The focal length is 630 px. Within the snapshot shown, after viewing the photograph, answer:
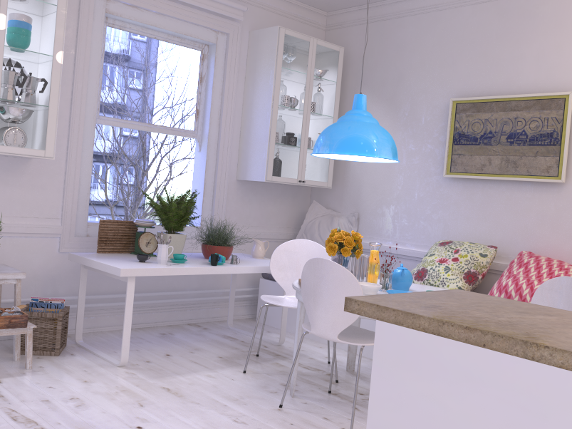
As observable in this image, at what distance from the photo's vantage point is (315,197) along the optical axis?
20.3 feet

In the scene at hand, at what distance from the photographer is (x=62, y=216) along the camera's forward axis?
4.54m

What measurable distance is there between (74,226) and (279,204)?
6.59 feet

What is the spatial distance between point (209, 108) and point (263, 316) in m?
1.86

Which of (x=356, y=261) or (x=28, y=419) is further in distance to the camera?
(x=356, y=261)

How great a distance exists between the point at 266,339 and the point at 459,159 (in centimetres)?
206

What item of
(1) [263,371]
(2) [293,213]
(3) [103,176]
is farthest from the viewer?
(3) [103,176]

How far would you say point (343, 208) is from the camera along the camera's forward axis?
5905 mm

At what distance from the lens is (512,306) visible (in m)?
2.12

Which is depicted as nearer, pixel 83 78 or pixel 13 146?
pixel 13 146

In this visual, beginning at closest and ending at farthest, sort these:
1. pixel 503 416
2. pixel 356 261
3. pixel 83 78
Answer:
1. pixel 503 416
2. pixel 356 261
3. pixel 83 78

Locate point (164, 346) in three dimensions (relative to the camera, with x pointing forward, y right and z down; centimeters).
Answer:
(448, -85, 93)

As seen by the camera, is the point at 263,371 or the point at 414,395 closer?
the point at 414,395

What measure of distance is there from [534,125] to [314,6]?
245 cm

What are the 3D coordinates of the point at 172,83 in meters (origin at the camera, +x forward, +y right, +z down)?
(5.24, -0.94, -1.09)

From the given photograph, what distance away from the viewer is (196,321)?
210 inches

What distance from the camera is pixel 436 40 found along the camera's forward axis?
17.1ft

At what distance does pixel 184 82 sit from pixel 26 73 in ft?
5.30

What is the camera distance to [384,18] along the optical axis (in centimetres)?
563

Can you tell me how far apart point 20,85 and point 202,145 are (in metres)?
1.82

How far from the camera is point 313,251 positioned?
4.41m

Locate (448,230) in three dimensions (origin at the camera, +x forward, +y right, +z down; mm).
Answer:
(5067, 1304, 128)

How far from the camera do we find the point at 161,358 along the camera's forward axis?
4165 mm
